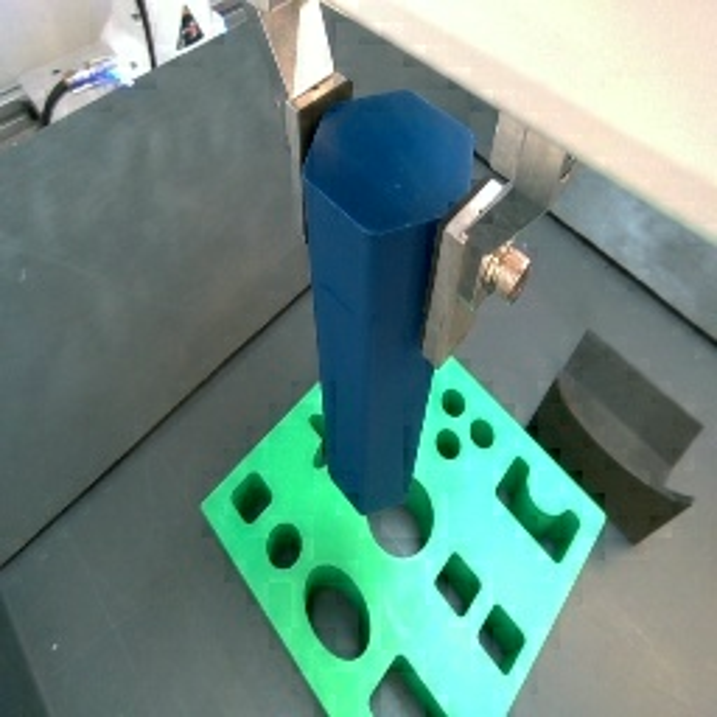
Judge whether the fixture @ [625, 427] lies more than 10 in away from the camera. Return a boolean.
True

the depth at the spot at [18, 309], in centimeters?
Maybe 34.0 cm.

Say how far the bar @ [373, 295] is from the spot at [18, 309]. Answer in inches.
13.2 in

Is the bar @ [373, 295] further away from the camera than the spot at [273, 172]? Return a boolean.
False

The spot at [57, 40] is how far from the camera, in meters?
Estimated at 0.622 m.

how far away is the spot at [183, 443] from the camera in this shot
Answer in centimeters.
Maybe 41.9 cm.

